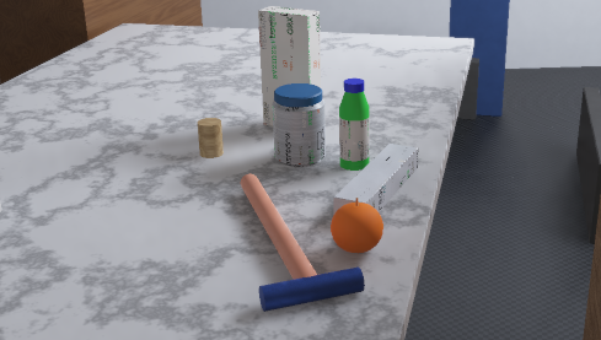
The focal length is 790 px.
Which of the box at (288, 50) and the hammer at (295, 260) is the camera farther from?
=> box
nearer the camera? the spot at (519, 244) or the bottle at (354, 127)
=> bottle at (354, 127)
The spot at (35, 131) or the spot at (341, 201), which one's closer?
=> spot at (341, 201)
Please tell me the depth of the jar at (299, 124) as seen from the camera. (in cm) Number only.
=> 114.8
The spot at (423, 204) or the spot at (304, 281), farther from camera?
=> spot at (423, 204)
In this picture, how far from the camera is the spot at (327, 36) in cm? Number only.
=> 189.0
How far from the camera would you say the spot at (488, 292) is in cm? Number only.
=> 236.9
